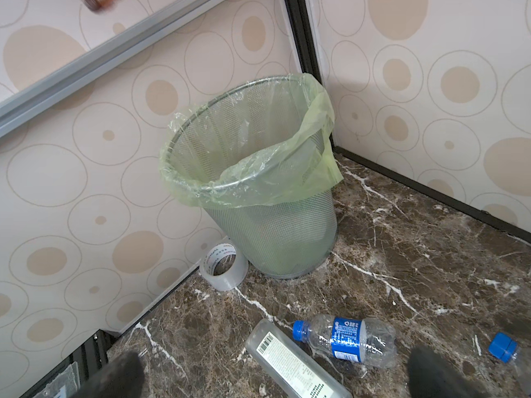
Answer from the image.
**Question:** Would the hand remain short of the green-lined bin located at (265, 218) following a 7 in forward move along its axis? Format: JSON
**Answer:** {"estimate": true}

